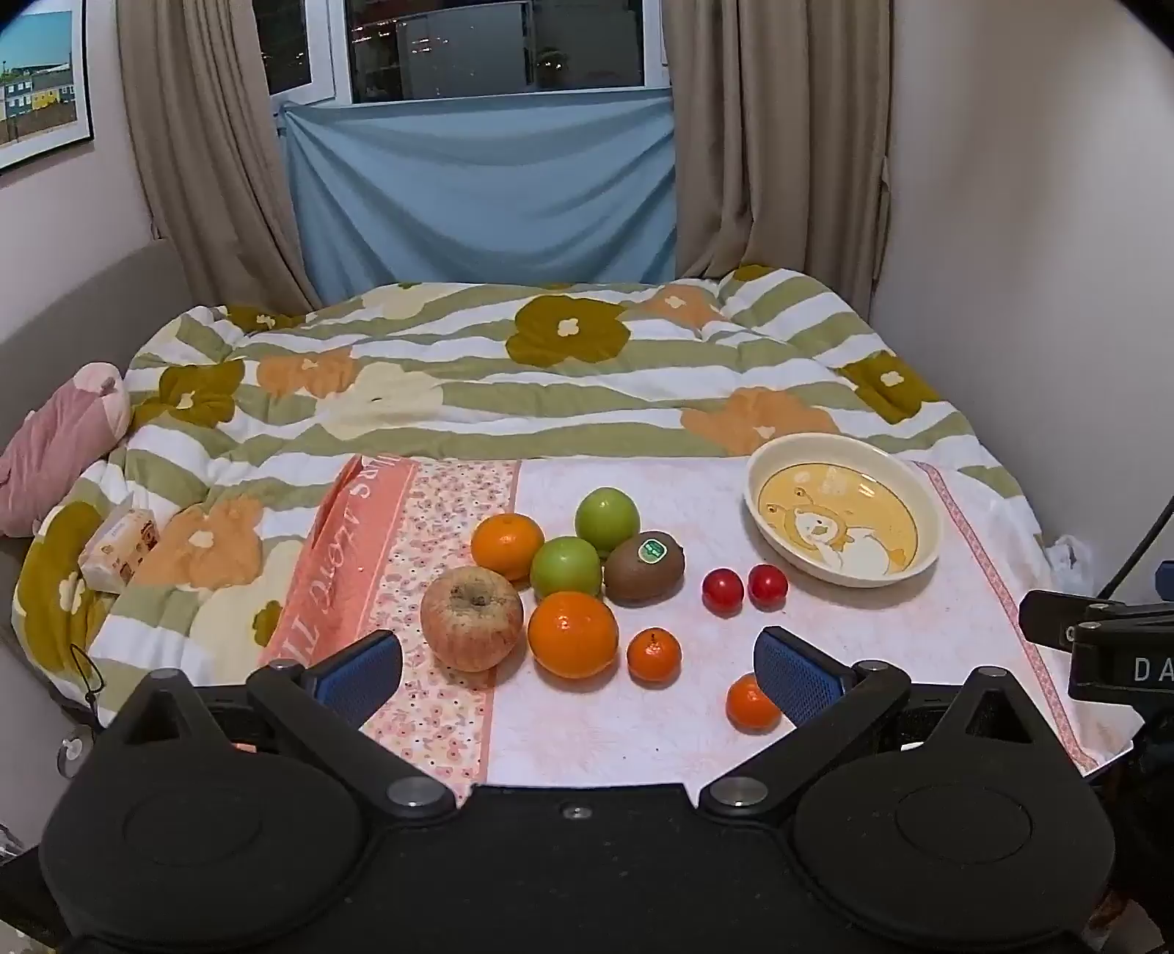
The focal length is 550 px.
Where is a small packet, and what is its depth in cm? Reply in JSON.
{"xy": [128, 534], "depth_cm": 63.5}
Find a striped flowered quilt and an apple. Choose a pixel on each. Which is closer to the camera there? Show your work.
Striped flowered quilt: at (254, 405), depth ≈ 95.8 cm
Apple: at (470, 610), depth ≈ 34.1 cm
Compare the depths: 34.1 < 95.8
Closer: apple
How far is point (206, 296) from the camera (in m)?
1.310
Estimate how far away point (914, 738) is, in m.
0.086
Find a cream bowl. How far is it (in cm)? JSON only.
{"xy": [776, 455], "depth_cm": 50.9}
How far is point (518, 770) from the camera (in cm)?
31.7
